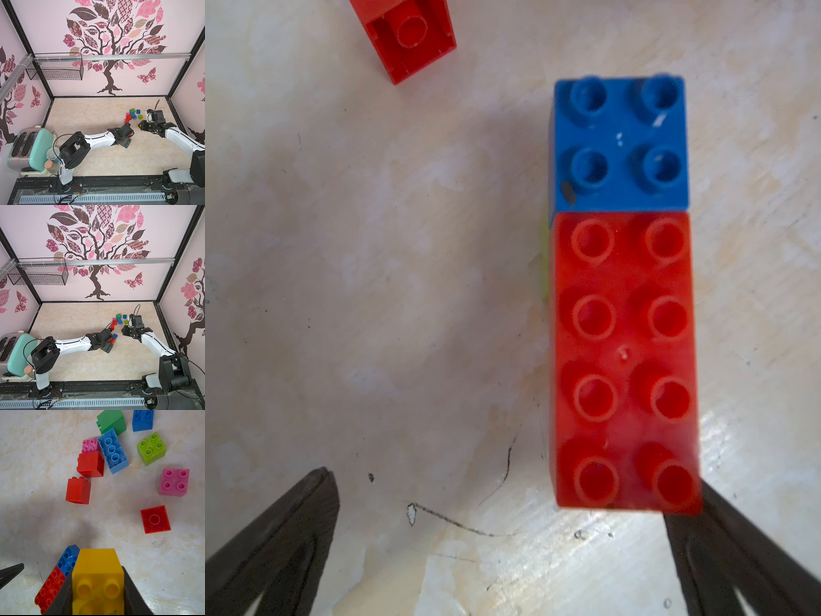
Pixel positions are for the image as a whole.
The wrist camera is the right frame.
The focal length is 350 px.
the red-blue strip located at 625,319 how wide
31 mm
